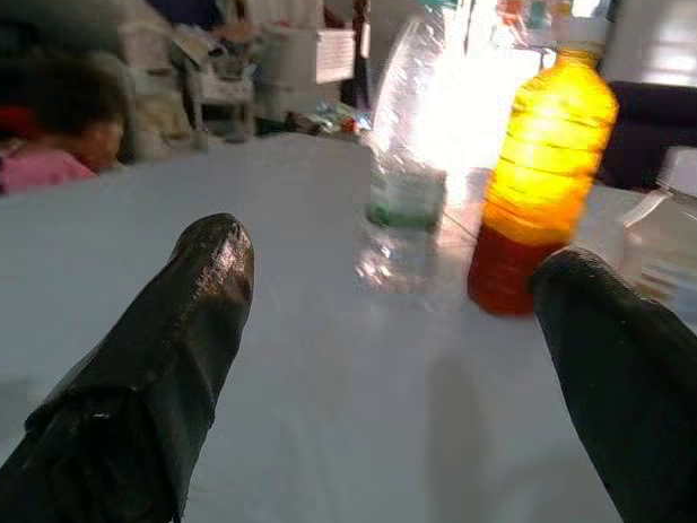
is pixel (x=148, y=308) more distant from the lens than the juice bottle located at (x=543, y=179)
no
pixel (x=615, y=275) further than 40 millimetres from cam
yes
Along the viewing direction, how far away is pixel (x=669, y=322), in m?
approx. 0.069 metres
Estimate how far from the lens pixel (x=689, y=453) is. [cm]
approx. 6.1 centimetres
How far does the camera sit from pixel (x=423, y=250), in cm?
approx. 36.8 centimetres
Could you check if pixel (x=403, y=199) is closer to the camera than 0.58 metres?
yes
